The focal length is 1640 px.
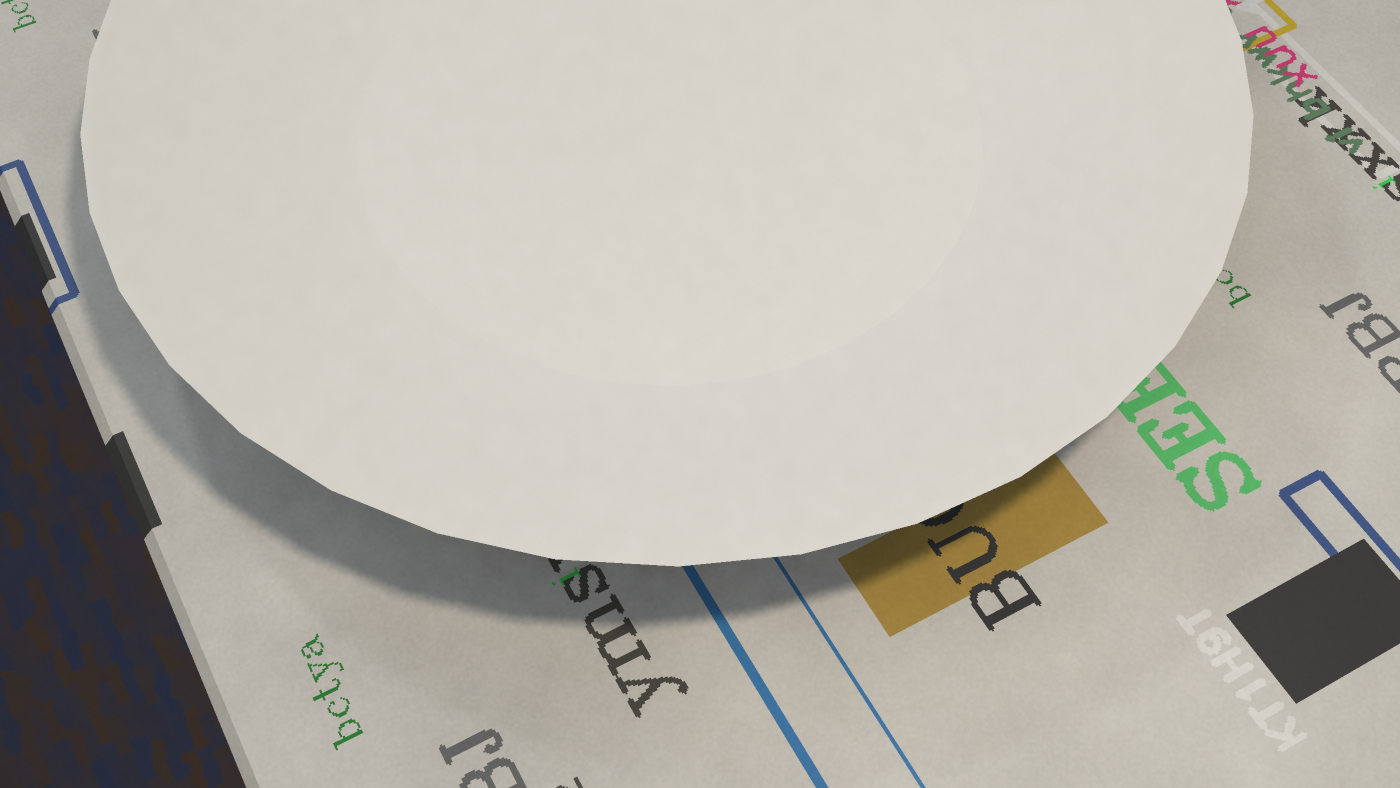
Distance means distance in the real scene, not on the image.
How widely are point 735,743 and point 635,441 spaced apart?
5.3cm

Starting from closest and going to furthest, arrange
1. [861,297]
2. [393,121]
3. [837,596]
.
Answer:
[837,596]
[861,297]
[393,121]

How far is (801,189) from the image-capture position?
316mm

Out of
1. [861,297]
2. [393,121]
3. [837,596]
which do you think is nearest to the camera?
[837,596]

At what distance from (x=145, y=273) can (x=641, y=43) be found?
0.113m

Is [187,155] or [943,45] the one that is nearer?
[187,155]

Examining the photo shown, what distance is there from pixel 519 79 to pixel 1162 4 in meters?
0.128

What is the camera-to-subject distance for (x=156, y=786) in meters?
1.203

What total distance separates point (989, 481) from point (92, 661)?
1138 mm

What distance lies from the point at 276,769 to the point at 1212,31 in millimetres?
214

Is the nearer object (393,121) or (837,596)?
(837,596)

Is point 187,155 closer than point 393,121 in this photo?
Yes

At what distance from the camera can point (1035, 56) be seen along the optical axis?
1.077 feet

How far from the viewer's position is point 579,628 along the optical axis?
27.0 centimetres

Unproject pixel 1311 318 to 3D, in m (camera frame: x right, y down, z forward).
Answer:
(0.114, -0.014, 0.304)

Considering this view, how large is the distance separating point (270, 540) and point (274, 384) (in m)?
0.028

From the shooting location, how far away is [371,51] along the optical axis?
33.4cm

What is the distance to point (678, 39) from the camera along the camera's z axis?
33.7cm

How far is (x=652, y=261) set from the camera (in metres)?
0.306

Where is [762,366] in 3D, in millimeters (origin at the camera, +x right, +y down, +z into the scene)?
(11, -5, 293)

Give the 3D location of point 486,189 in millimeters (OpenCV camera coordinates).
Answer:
(-41, -39, 315)

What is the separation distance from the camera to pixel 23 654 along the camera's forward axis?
49.56 inches

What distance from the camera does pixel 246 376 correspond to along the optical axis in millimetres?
271
